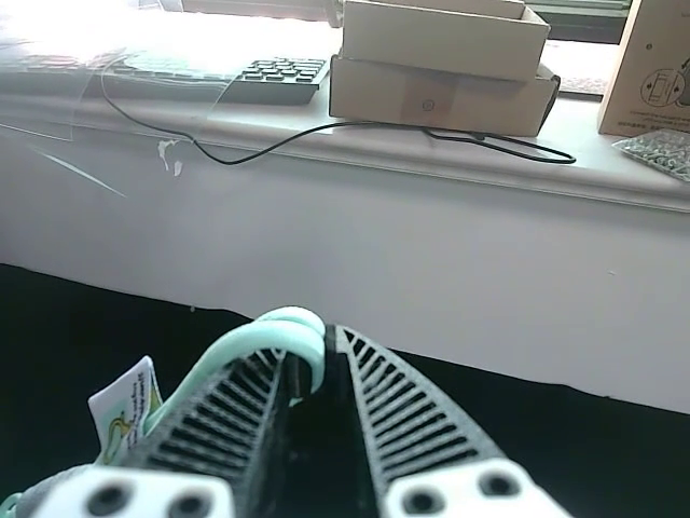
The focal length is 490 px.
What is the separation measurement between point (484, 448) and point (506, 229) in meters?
0.410

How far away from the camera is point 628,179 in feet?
1.396

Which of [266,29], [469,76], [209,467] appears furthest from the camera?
[266,29]

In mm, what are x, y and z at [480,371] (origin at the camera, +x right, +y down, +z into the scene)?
(165, 143, 586)

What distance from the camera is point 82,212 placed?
0.571m

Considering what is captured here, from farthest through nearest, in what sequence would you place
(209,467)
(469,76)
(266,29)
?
1. (266,29)
2. (469,76)
3. (209,467)

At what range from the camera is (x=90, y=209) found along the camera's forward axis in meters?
0.566

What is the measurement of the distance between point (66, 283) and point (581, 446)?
68.5cm

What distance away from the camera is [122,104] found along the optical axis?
0.462 meters

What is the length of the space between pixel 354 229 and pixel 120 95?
256 mm

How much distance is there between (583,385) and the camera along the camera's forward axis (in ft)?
1.814

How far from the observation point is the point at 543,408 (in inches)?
21.35

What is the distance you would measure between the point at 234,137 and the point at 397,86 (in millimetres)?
156

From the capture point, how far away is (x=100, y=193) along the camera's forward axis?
1.789ft

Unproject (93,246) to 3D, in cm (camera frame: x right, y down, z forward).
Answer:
(-30.5, -0.6, 60.3)

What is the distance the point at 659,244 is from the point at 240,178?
15.76 inches

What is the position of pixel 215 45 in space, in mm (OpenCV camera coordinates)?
(-143, -232, 554)

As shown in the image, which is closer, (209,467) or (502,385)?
(209,467)

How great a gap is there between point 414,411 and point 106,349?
0.602 meters

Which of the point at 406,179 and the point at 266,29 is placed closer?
the point at 406,179

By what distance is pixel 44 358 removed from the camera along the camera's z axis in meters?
0.592

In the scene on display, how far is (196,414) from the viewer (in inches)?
3.77

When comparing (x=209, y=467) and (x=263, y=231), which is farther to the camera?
(x=263, y=231)
